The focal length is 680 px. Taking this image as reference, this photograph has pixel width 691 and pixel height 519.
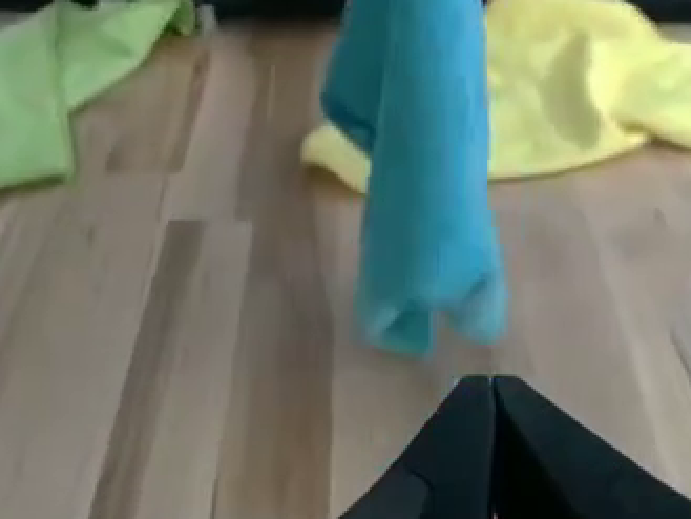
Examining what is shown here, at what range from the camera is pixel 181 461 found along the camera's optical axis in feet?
0.894

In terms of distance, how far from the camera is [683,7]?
1.653ft

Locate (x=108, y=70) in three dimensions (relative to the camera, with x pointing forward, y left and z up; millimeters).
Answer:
(461, 150, 120)

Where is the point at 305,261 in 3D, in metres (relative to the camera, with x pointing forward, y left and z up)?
(0.346, 0.019, -0.001)

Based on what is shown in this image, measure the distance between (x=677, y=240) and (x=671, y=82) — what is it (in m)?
0.138

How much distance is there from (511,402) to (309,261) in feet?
0.845

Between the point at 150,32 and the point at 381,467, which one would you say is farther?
the point at 150,32

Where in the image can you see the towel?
[416,139]

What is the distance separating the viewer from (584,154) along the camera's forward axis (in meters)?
0.389

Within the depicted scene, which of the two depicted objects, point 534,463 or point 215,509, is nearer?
point 534,463

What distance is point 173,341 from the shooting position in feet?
1.030

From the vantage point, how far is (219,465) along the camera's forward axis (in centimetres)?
27.0

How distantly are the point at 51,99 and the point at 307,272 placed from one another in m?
0.206

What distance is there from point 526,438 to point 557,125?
364mm

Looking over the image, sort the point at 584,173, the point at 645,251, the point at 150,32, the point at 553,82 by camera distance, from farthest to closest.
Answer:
the point at 150,32, the point at 553,82, the point at 584,173, the point at 645,251

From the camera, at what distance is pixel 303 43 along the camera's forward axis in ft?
1.637

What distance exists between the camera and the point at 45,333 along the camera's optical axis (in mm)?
320

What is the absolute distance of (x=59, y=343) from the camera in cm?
31.6
